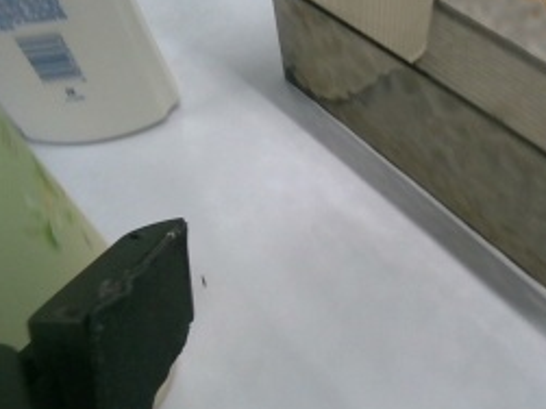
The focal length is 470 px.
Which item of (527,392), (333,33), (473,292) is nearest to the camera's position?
(527,392)

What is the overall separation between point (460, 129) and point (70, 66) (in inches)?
8.10

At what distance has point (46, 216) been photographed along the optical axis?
0.133 meters

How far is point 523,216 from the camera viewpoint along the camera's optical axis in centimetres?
20.1

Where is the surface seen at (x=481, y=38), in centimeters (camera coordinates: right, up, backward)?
(15.4, 12.3, -33.3)

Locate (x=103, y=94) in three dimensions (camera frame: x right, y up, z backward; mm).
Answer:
(-96, 63, -289)

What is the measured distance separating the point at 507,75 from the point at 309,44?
14.3cm

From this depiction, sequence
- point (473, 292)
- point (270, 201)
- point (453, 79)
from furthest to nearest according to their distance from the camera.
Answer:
1. point (453, 79)
2. point (270, 201)
3. point (473, 292)

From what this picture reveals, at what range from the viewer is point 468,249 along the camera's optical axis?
0.239 metres

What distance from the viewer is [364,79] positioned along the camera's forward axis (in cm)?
24.8

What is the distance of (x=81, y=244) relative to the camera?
0.150 meters

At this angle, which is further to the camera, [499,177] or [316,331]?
[316,331]

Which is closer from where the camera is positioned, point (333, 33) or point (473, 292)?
point (473, 292)

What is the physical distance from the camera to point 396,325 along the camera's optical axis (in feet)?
0.729

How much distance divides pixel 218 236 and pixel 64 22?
0.131m

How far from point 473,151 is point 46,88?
229 millimetres

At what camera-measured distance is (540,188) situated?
182 mm

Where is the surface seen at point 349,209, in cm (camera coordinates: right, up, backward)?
(4.3, -0.3, -26.3)

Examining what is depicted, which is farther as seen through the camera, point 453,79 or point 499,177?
point 453,79

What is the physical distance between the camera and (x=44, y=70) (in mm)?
271

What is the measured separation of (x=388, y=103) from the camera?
240 mm

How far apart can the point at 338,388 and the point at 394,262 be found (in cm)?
7.0
